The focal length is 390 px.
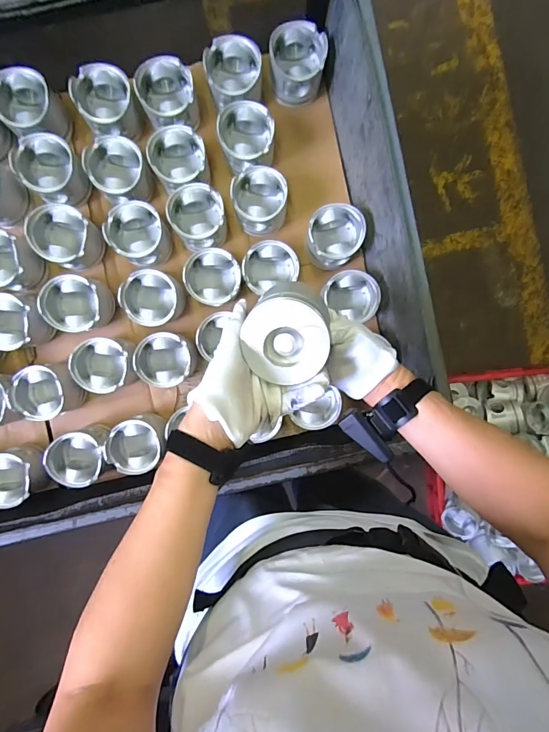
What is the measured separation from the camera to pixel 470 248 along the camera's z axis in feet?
4.045

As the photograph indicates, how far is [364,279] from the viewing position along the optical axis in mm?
670

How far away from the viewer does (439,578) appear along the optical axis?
0.316 metres

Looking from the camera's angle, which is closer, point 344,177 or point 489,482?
point 489,482

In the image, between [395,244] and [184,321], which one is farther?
[184,321]

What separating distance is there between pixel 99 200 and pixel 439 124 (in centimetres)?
105.5

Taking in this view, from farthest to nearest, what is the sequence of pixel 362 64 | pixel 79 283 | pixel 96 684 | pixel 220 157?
1. pixel 220 157
2. pixel 79 283
3. pixel 362 64
4. pixel 96 684

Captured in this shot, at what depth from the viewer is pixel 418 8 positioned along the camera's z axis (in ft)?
3.974

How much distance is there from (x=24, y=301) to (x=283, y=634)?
2.126 feet

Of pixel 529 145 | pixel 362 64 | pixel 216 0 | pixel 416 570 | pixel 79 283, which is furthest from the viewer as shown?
pixel 529 145

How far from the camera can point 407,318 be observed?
614 millimetres

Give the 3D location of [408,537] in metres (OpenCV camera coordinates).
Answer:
(0.127, 0.162, 0.373)

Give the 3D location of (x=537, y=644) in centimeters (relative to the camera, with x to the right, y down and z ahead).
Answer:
(13.1, 13.9, 19.7)

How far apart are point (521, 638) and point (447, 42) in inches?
62.26

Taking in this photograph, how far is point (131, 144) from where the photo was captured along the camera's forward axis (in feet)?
2.112

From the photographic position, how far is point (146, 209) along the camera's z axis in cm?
65.3

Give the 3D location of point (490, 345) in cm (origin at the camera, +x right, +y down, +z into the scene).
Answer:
(69.4, -6.5, 126.5)

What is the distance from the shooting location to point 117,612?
298 mm

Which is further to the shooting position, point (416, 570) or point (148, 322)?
point (148, 322)

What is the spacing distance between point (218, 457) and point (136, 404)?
1.382ft

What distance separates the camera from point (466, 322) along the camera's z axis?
125.6 cm

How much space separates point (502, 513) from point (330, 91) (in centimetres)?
72.2

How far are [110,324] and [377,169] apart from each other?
0.533m
